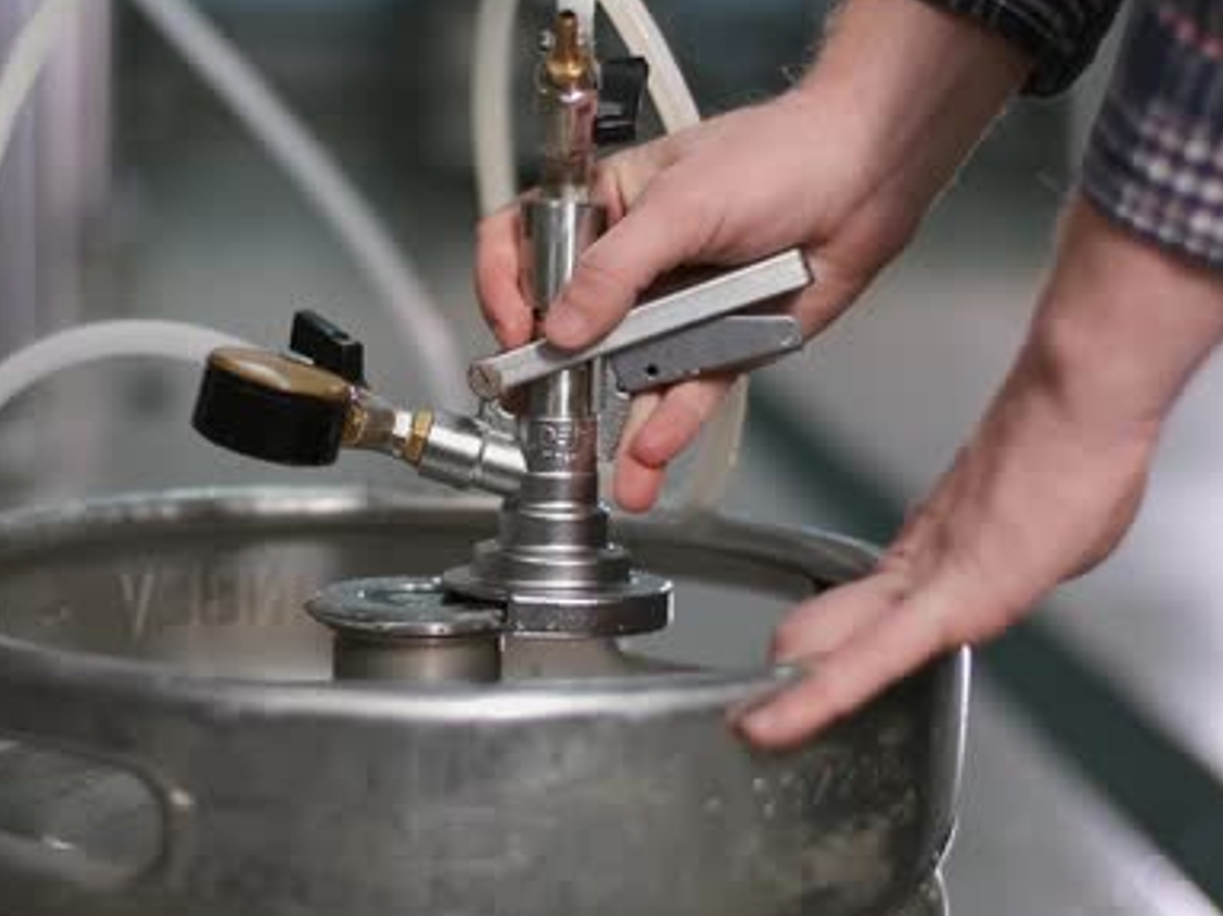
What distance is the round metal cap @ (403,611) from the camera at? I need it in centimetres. 130.5cm
